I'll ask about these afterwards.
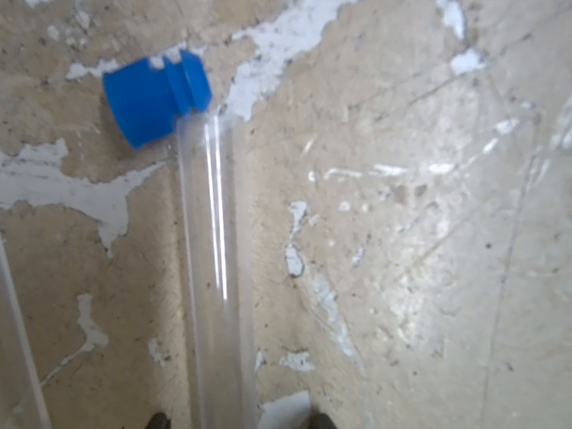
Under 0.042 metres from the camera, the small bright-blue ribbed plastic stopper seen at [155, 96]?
No.
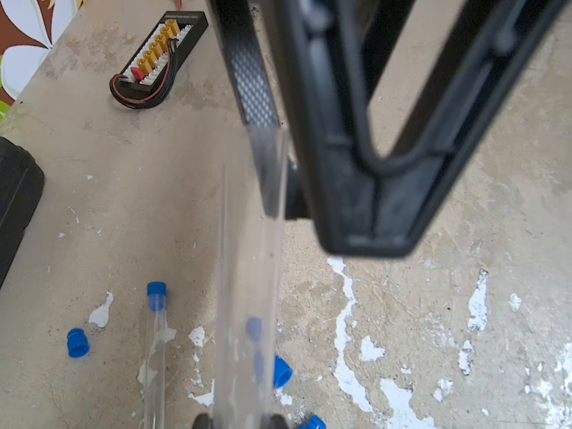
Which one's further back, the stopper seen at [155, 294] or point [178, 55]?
Point [178, 55].
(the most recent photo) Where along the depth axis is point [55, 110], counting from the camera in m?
0.457 metres.
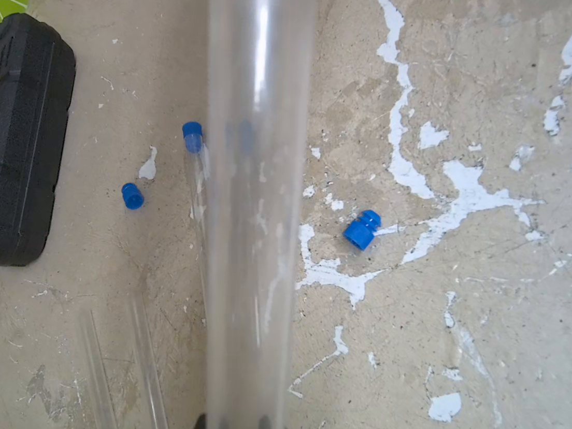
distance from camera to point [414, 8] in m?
0.252 metres.
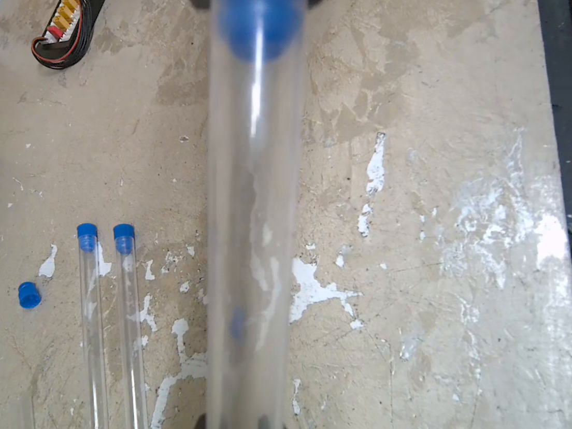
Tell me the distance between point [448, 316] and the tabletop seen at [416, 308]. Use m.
0.015 metres.
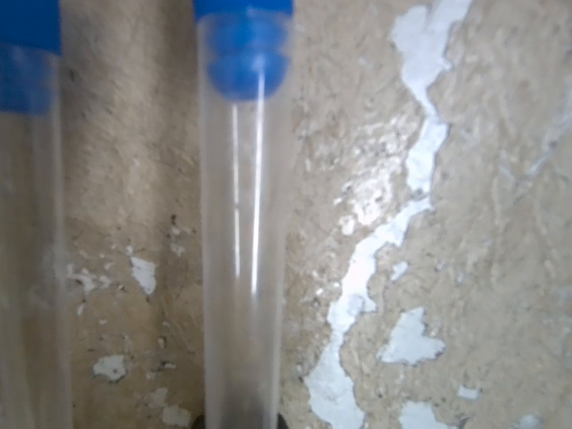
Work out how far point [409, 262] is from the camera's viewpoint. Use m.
0.089 metres.
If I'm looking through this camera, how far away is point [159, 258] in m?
0.079 metres.
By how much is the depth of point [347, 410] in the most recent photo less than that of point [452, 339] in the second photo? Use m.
0.144 metres.
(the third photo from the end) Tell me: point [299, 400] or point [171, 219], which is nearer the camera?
Point [299, 400].
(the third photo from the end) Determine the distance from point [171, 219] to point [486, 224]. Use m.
0.218 metres.
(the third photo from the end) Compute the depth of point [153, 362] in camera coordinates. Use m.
0.256 metres.
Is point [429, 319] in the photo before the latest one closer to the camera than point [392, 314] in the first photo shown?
No.
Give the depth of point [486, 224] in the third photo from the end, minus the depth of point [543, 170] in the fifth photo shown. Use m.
0.115 metres.
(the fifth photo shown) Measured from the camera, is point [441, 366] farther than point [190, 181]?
Yes.
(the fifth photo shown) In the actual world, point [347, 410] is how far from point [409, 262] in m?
0.042 metres.
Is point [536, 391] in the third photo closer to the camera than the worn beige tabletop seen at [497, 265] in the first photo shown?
No.
